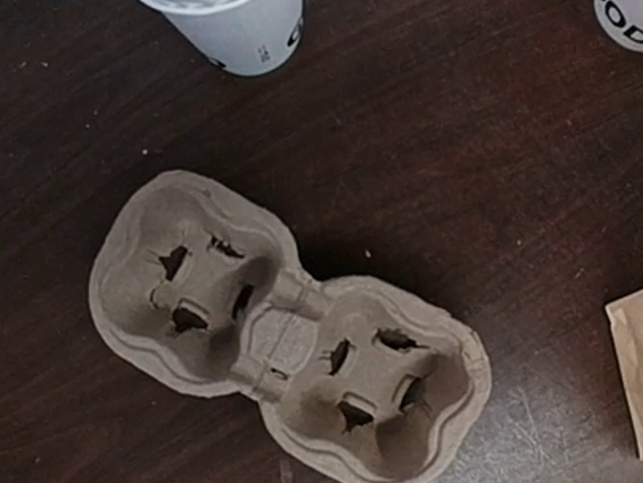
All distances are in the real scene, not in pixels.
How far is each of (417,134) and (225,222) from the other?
125 mm

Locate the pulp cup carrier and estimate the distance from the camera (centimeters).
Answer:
(288,332), 26.6 centimeters

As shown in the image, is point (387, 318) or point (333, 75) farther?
point (333, 75)

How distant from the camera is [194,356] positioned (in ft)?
0.929

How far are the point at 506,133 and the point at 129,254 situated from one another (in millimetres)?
229

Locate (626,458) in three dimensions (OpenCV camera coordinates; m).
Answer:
(0.195, 0.140, 0.287)

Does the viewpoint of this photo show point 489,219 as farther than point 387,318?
Yes

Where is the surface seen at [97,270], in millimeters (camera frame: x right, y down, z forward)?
(-121, 15, 272)

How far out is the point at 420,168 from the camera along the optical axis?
12.21 inches

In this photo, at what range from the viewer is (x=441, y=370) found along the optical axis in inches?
11.14

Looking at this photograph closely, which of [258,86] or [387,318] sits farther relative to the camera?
[258,86]

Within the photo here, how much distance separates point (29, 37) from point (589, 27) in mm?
394

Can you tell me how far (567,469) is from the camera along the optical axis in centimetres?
29.0

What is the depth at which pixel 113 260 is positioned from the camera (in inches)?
10.71

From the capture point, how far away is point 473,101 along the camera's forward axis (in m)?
0.311

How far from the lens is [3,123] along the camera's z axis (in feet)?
1.095

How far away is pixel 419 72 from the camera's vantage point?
1.031 feet

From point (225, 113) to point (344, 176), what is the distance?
8.4 centimetres
